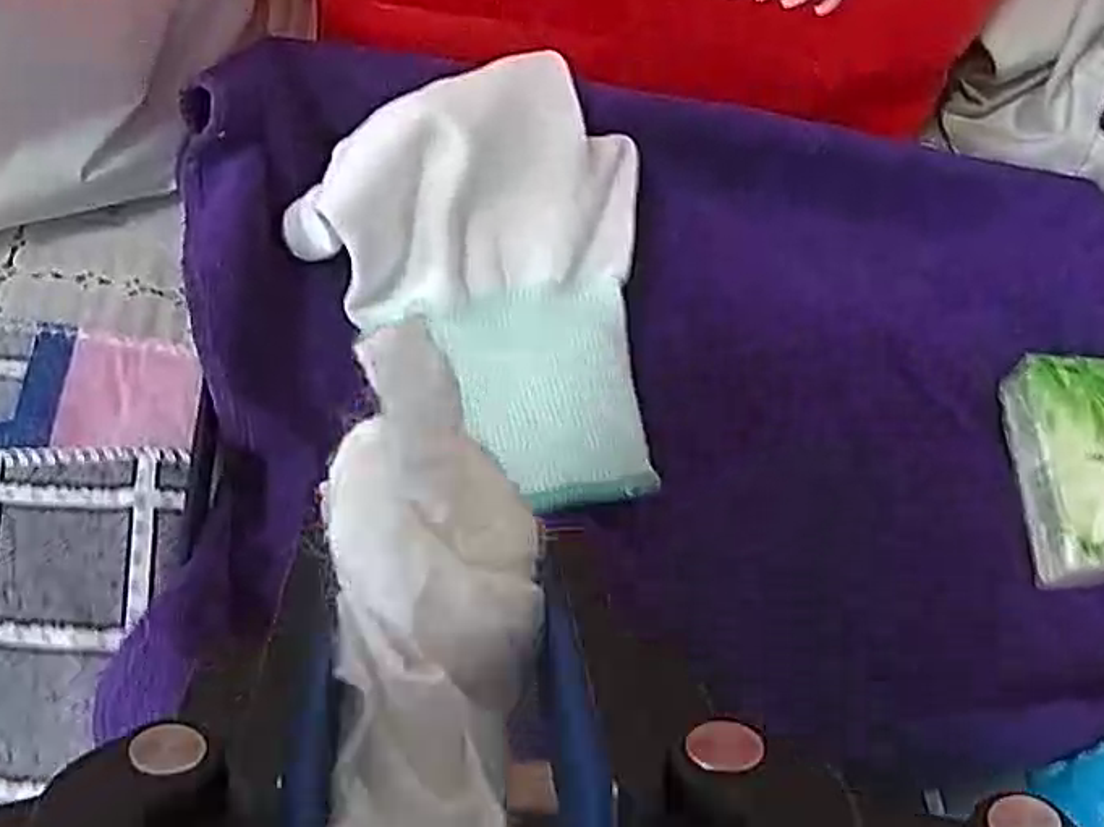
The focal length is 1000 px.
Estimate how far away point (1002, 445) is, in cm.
29.7
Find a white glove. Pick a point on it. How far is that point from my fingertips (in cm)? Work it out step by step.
Where the fingertips would meet: at (438, 568), depth ≈ 13.1 cm
White glove: at (476, 216), depth ≈ 25.5 cm
Ahead = object depth - fingertip depth = 25.5 - 13.1 = 12.4 cm
Right of the fingertips ≈ 1.0 cm
Down from the fingertips ≈ -5.9 cm
Total distance = √(ahead² + right² + down²) = √(12.4² + 1.0² + (-5.9)²) = 13.8 cm
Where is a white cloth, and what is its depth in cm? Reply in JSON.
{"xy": [433, 538], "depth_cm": 10.9}
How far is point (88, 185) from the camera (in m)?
0.27
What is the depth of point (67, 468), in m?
0.25
